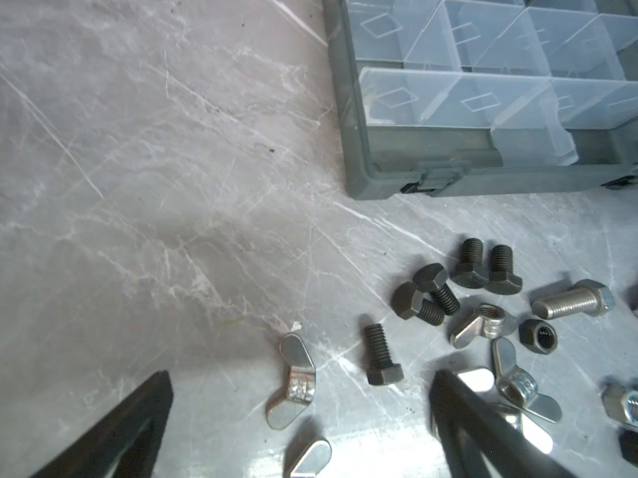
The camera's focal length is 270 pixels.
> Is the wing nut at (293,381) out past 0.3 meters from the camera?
No.
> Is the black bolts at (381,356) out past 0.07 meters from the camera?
Yes.
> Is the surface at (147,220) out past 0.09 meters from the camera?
Yes.
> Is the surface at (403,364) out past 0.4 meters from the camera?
No.
